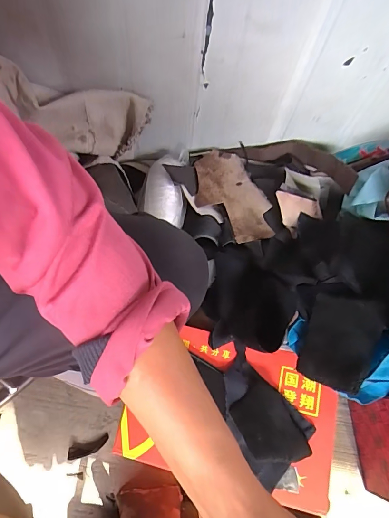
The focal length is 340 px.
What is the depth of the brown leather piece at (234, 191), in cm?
58.8
